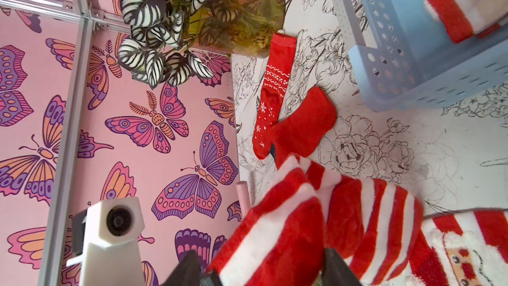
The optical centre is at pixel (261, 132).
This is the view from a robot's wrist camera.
Please state where the Santa-faced snowflake sock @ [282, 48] is relative to the camera as three numbers (x, y, z) in centimetres, using axes x forward, y left, z up. Answer: (44.8, -4.4, 14.1)
